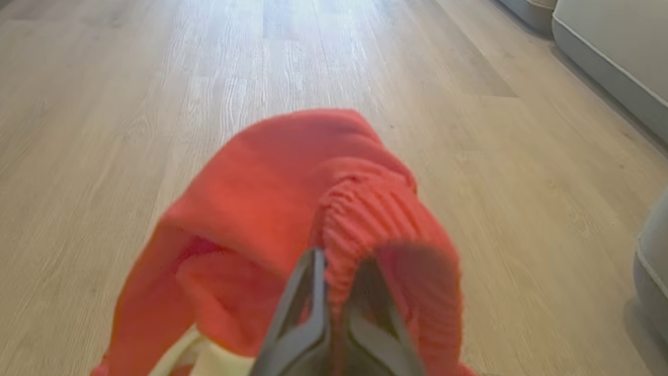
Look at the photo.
From where the picture was taken, the surface at [213, 71] is about 1.36 meters away.
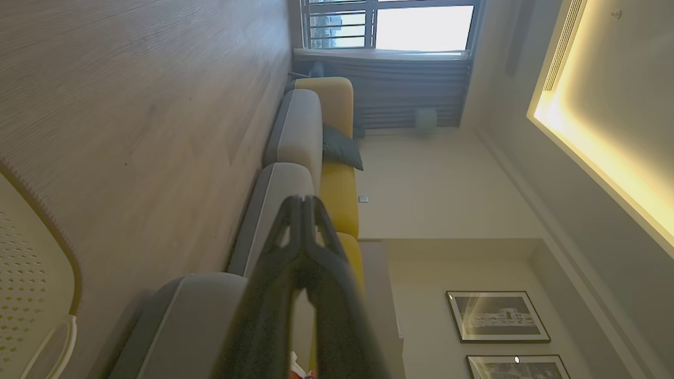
From where the picture was taken, the surface at [369, 161] is about 3.82 meters away.
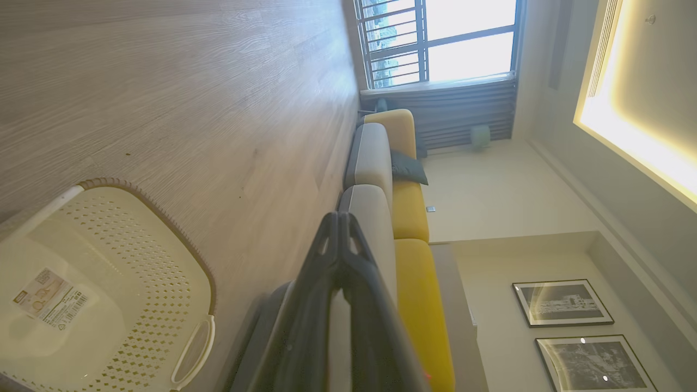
From where the picture was taken, the surface at [556, 251] is about 2.72 meters away.
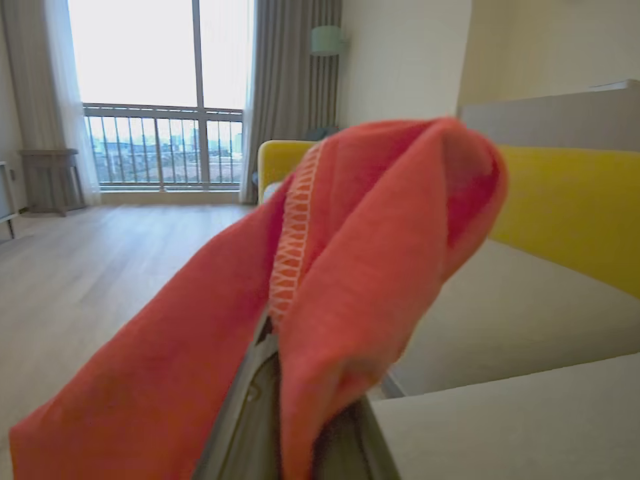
From where the picture was taken, the surface at [531, 419] is about 0.41 meters away.
